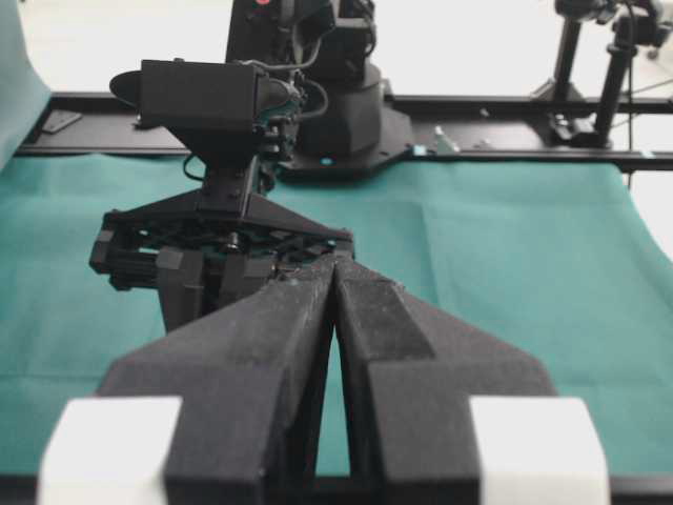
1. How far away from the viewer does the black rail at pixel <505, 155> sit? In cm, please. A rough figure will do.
70
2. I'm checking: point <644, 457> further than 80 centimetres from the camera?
No.
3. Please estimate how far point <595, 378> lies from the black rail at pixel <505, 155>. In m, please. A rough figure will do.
0.30
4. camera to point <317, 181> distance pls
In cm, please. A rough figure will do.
66
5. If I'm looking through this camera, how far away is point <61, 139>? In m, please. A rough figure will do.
0.72
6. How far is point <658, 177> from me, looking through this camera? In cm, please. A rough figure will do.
71
